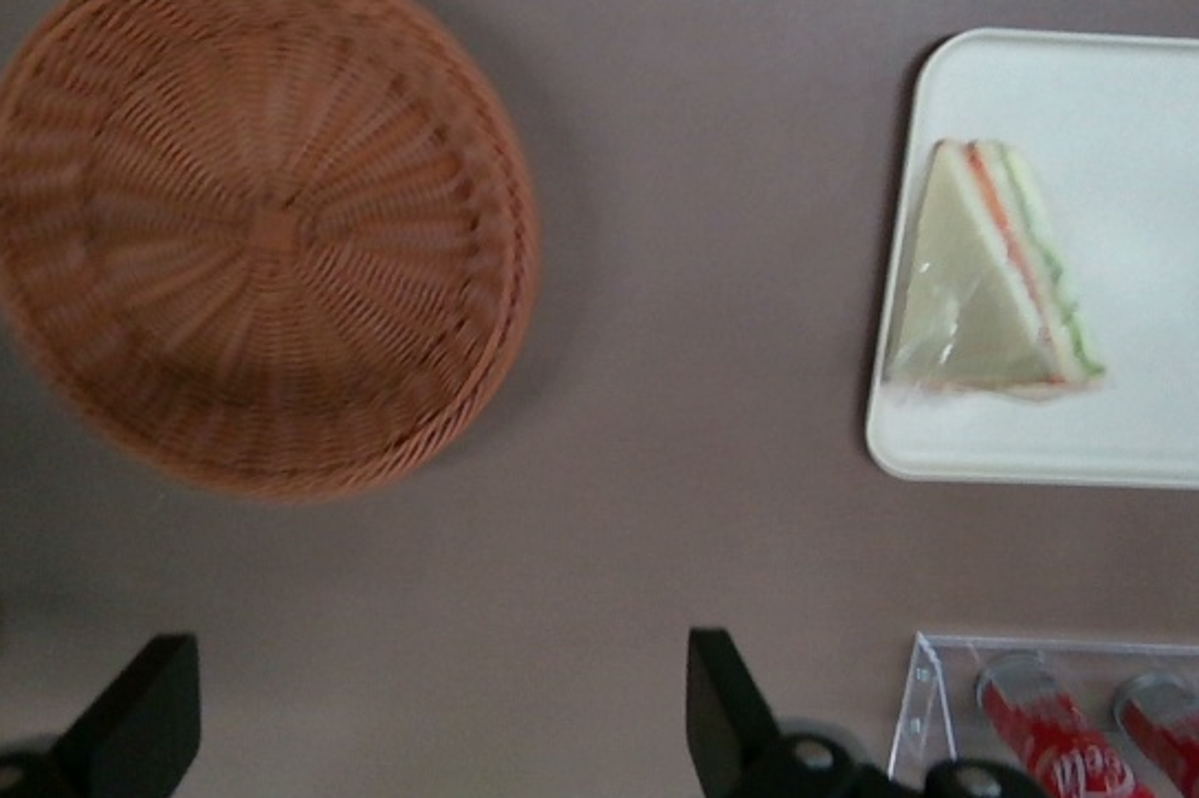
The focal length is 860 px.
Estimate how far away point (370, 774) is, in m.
0.60
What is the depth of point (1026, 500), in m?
0.54
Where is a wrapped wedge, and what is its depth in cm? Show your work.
Position in the image: (988, 282)
Endpoints: (993, 392), (1011, 149)
Apparent span = sqrt((1011 - 993)^2 + (392 - 149)^2) = 244 px
True span ≈ 13.9 cm
Depth = focal length * true span / apparent span = 860 * 13.9 / 244 = 49.0 cm
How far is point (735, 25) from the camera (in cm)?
46.7
